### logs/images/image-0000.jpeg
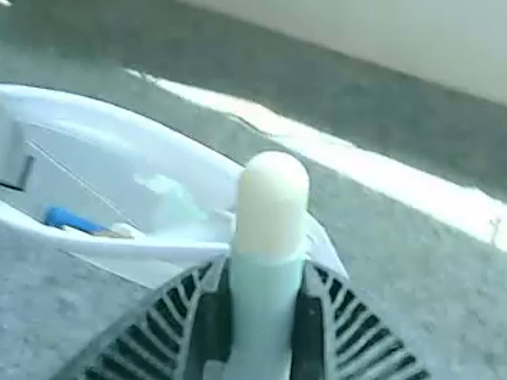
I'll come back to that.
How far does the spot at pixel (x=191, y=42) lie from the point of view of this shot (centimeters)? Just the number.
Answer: 61.8
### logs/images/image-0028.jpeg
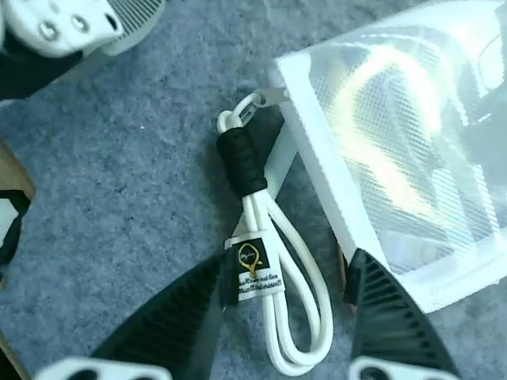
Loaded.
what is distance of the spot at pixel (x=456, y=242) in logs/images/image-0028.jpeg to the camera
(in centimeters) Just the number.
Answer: 16.8
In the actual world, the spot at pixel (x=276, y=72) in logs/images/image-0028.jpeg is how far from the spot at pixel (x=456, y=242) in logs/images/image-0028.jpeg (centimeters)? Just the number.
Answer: 11.5
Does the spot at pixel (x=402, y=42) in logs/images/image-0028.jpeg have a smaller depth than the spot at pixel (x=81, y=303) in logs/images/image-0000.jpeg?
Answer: yes
